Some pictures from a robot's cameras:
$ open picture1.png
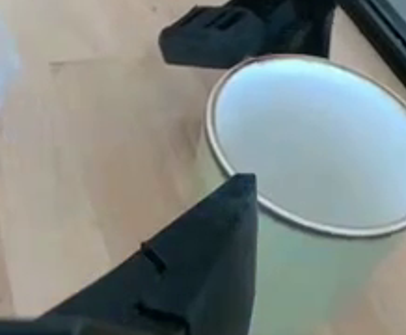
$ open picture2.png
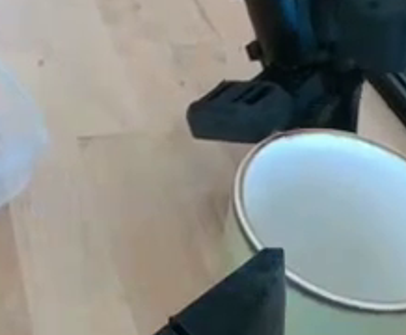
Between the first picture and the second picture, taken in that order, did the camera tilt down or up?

Up.

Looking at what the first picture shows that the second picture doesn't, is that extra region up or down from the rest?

Down.

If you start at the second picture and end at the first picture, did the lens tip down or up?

Down.

